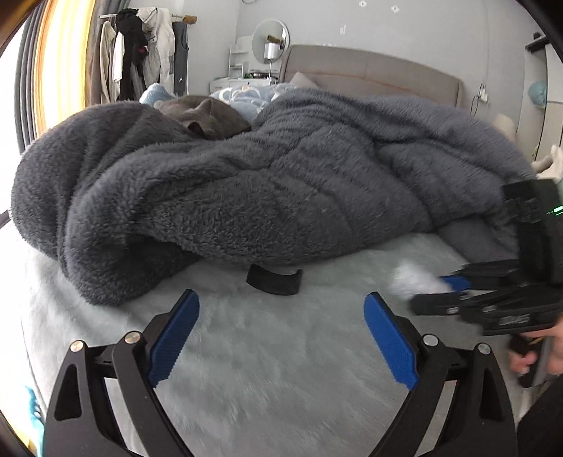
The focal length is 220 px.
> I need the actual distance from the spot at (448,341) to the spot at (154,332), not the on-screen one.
231 mm
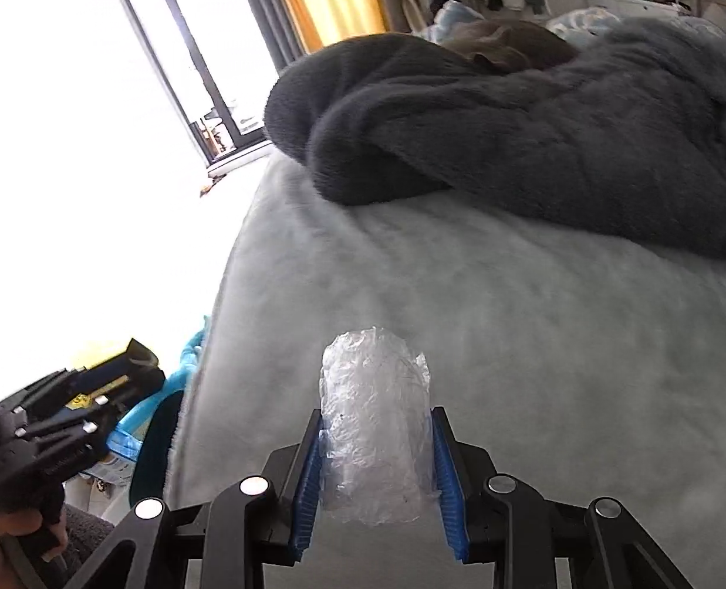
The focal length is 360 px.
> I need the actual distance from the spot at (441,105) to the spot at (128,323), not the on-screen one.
1383 mm
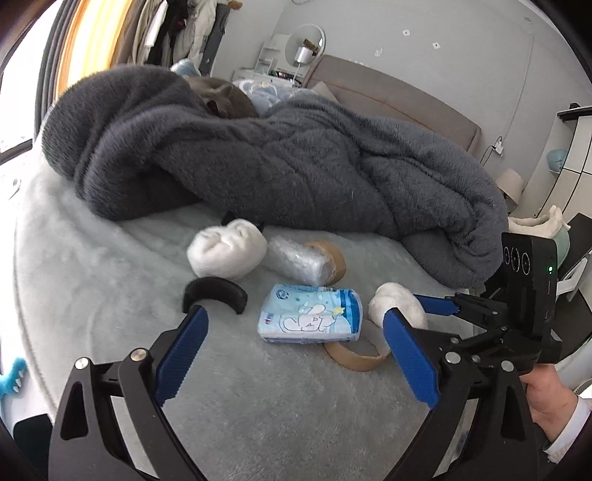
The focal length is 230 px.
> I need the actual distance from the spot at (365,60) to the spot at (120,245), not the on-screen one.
2264 mm
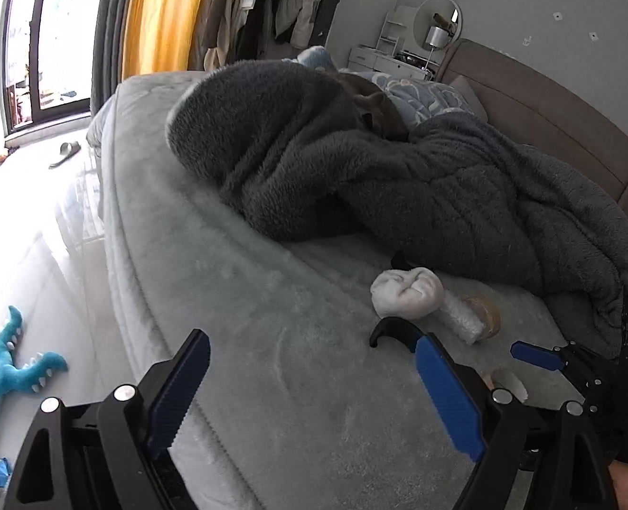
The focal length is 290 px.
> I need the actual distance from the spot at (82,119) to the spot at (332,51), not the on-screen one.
1925 mm
